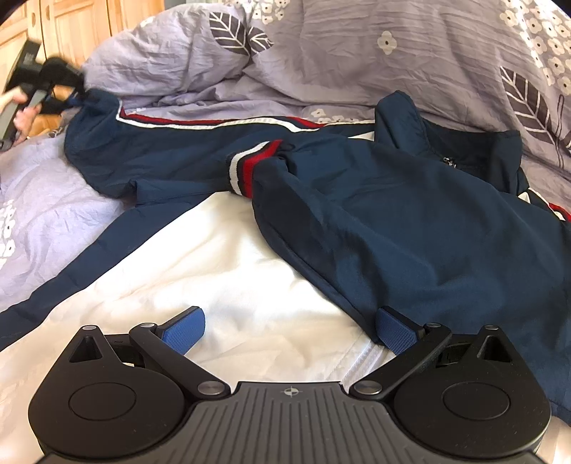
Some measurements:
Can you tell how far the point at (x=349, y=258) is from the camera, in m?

The point at (x=349, y=258) sits about 0.162 m away.

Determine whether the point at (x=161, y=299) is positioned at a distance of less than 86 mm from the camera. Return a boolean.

false

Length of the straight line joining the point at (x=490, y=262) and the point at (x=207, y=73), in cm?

They're about 50.9 cm apart.

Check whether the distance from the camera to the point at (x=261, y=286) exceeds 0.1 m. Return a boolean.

true

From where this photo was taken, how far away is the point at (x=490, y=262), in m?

The camera is 0.160 m from the point at (x=490, y=262).

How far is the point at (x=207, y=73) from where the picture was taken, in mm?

Its depth is about 395 mm.

